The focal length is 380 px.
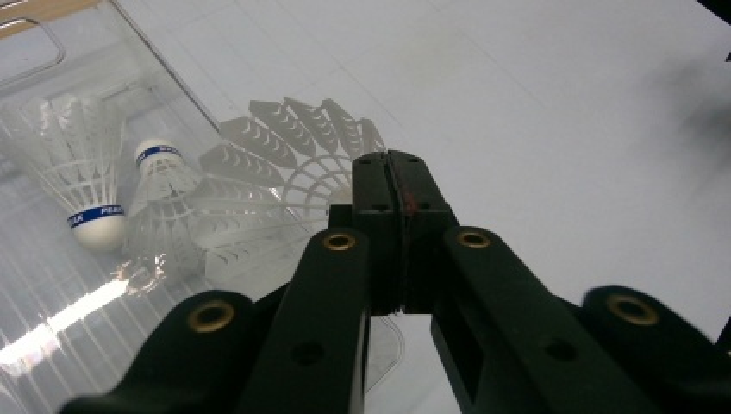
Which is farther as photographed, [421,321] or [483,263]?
[421,321]

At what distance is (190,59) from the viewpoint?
0.281 m

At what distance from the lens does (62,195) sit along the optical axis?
195 mm

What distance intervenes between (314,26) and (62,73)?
187 mm

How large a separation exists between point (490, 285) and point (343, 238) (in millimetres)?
32

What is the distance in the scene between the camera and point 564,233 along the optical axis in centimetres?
28.4

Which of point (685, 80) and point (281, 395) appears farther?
point (685, 80)

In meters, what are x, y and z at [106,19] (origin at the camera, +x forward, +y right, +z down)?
(0.281, -0.197, -0.142)

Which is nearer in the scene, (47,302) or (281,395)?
(281,395)

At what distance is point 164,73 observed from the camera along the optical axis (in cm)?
27.3

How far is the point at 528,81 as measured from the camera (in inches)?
13.26

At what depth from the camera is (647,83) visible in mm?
363

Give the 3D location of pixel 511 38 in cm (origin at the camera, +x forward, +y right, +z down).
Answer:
(35.5, 13.8, -16.1)

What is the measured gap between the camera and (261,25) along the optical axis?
0.306 m

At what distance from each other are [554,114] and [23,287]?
396mm

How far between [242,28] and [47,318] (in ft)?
0.785

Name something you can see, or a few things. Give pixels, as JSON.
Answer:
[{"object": "plastic shuttle", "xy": [295, 164]}]

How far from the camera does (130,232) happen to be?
21.2 cm
